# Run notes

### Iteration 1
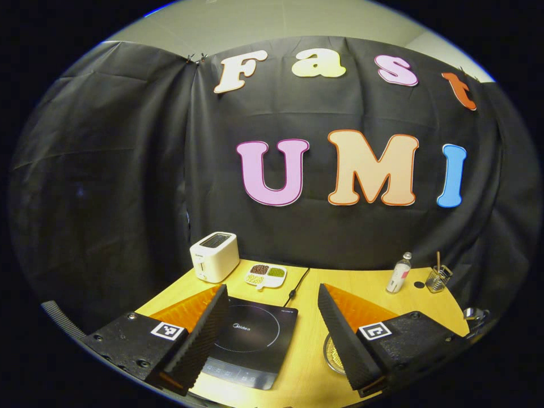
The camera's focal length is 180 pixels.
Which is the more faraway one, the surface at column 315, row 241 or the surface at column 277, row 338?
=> the surface at column 315, row 241
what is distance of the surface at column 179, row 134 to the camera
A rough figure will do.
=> 0.79 metres
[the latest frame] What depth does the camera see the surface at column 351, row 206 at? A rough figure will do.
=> 0.63 metres
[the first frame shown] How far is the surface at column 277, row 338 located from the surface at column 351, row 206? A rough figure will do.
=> 0.55 metres

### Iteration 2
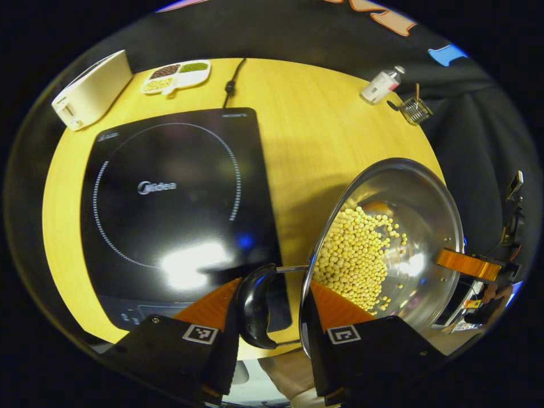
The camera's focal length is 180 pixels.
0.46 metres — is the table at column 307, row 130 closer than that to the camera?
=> yes
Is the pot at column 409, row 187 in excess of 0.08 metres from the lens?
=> yes
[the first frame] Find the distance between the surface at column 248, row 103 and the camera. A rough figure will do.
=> 0.68 metres
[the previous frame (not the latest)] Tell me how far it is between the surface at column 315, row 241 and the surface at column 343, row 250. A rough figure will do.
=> 0.12 metres
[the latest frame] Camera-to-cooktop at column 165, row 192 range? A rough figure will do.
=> 0.19 metres
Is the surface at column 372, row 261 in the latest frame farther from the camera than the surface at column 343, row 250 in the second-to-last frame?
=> no
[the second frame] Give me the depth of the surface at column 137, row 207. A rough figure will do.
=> 0.18 metres
